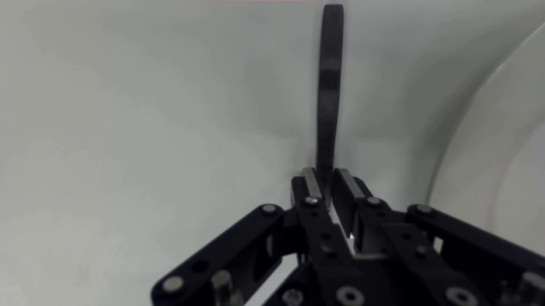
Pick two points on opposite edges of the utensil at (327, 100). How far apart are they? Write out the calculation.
Actual size ≈ 1.2 cm
Opposite edges: (317, 100), (339, 101)
Size in pixels = √((339 - 317)² + (101 - 100)²) = 22 px
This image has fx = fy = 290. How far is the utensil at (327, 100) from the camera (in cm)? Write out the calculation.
Distance = focal length · actual size / size in pixels = 290 · 1.2 / 22 = 15.8 cm
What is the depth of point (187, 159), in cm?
16.9
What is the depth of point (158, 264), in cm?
18.7
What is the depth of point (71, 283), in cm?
19.4
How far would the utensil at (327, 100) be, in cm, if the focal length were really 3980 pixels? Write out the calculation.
Distance = focal length · actual size / size in pixels = 3980 · 1.2 / 22 = 217.1 cm
